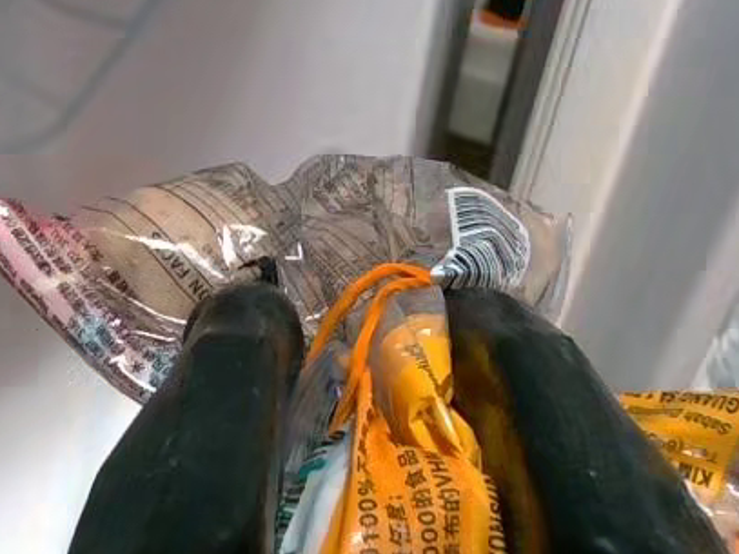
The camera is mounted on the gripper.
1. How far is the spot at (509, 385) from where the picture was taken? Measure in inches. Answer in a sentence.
The distance from the camera to the spot at (509, 385) is 3.0 inches.
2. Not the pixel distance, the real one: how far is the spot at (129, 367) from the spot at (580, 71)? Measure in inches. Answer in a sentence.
As the crow flies, the spot at (129, 367) to the spot at (580, 71) is 7.1 inches.
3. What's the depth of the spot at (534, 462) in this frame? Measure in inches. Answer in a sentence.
The spot at (534, 462) appears at a camera distance of 2.6 inches.
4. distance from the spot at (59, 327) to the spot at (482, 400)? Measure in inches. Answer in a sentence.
The spot at (59, 327) and the spot at (482, 400) are 2.2 inches apart.
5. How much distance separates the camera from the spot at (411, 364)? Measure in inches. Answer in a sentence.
The camera sees the spot at (411, 364) at a depth of 3.3 inches.
